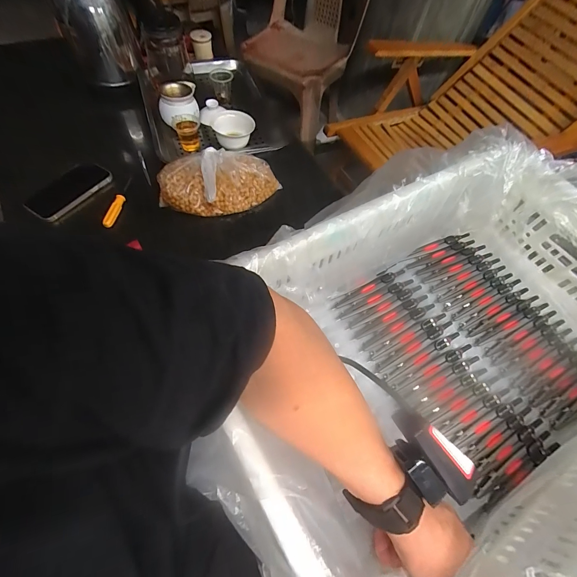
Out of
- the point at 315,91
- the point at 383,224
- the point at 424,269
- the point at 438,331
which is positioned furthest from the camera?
the point at 315,91

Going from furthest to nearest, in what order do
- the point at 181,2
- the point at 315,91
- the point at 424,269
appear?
the point at 181,2 → the point at 315,91 → the point at 424,269

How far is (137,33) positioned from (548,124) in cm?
122.6

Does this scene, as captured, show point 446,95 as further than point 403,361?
Yes

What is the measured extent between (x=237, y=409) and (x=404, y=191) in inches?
11.40

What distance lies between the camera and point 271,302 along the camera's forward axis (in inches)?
7.31

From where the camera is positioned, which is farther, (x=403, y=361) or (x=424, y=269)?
(x=424, y=269)

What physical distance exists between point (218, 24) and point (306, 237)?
4.870 feet

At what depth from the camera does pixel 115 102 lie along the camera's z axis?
2.442 ft

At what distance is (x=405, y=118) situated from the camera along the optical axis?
1.146 m

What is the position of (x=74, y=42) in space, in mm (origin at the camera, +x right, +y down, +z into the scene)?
(-495, -570, 716)

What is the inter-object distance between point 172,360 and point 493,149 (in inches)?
17.60

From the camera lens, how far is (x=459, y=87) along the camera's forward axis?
1.129 metres

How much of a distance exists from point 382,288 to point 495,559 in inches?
11.79

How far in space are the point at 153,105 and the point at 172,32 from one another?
14.1cm

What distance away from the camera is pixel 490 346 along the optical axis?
0.422 meters

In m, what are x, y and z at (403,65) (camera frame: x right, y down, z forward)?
(0.375, -0.728, 1.007)

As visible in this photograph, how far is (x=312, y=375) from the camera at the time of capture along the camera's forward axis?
19.2 cm

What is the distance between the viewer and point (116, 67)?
0.716m

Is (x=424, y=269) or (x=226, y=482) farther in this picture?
(x=424, y=269)

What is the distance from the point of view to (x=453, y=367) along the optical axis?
1.286 feet

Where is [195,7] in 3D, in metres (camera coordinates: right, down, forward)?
(-0.361, -1.092, 1.202)

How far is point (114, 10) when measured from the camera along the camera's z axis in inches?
25.58
